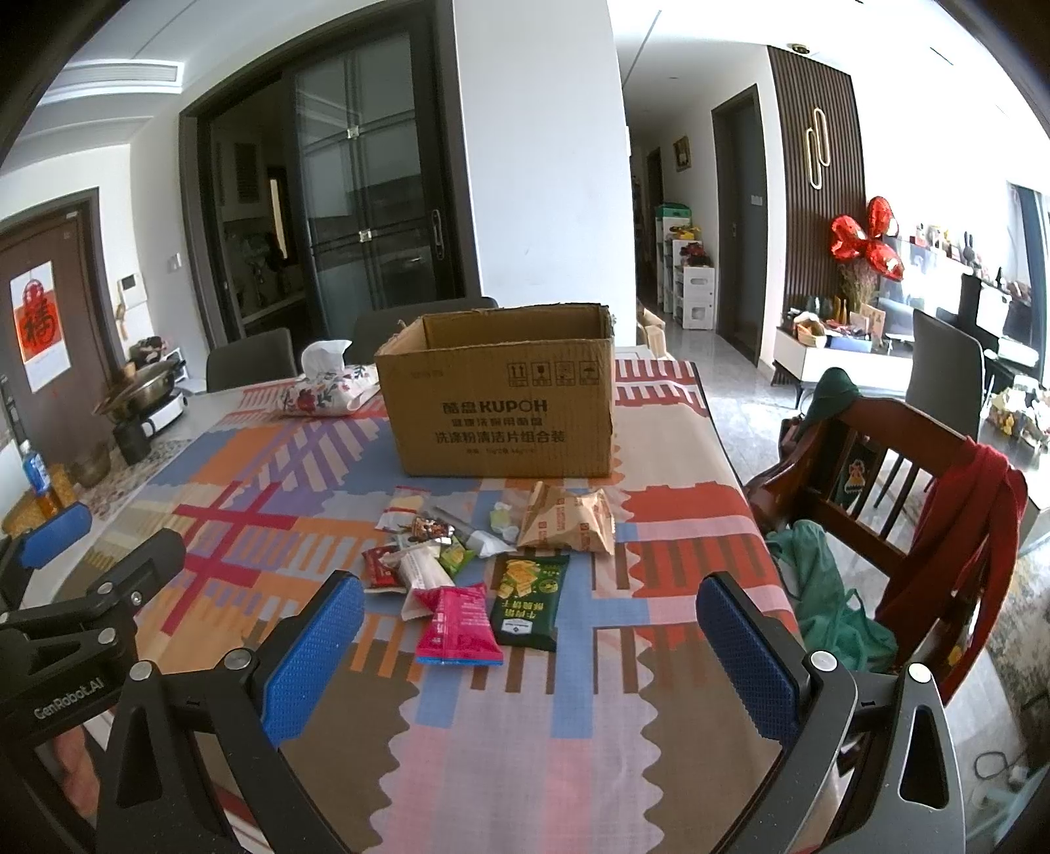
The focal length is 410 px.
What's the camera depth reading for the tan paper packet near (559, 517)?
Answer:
Roughly 328mm.
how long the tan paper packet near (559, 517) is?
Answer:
Roughly 76mm.
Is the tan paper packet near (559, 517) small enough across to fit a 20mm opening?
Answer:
No.
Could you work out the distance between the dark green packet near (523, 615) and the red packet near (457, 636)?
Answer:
Roughly 50mm.
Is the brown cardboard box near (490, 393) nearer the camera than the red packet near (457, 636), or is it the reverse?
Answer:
The red packet.
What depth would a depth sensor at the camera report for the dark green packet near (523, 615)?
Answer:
Roughly 268mm.
